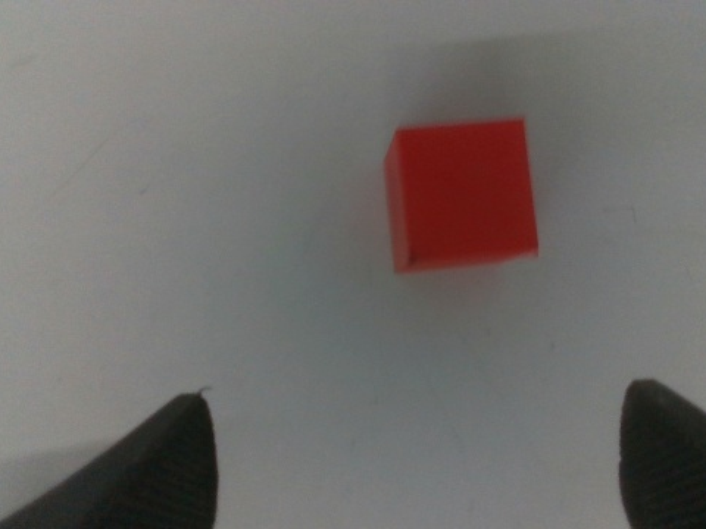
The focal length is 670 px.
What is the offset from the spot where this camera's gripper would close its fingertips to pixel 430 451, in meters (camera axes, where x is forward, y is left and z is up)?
(0.166, -0.021, -0.049)

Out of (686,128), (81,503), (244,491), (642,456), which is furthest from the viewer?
(686,128)

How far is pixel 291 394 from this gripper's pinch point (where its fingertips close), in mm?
171

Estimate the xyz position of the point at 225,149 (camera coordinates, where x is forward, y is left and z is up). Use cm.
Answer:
(29.1, 5.5, 5.0)

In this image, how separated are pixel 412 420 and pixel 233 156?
138 millimetres

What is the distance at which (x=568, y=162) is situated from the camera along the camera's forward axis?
306 millimetres

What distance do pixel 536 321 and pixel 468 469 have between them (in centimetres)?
7.2

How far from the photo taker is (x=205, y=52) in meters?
0.295

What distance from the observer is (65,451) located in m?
0.277

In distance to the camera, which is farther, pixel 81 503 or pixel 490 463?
pixel 490 463

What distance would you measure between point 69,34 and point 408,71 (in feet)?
0.475

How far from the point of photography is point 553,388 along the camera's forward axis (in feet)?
0.956

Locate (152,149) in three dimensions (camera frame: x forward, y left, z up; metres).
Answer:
(0.289, 0.085, 0.049)

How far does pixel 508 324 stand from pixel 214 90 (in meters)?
0.164

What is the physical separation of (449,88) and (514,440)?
0.524 ft

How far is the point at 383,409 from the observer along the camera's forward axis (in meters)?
0.286

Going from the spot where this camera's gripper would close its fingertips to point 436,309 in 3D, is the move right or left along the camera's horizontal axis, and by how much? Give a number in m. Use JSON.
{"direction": "right", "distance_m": 0.025}

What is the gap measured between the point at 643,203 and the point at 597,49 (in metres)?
0.077

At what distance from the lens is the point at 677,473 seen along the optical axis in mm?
95

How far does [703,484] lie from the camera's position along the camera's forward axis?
0.087 metres

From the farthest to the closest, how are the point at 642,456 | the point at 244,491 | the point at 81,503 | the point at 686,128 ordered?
the point at 686,128
the point at 244,491
the point at 642,456
the point at 81,503

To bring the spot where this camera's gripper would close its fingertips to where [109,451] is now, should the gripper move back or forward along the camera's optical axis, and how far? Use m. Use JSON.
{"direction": "back", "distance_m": 0.022}

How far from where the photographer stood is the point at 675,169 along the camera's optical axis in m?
0.309

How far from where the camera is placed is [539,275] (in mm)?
298

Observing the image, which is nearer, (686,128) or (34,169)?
(34,169)

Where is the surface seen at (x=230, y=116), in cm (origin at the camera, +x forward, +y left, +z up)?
(29.3, 5.3, 6.4)
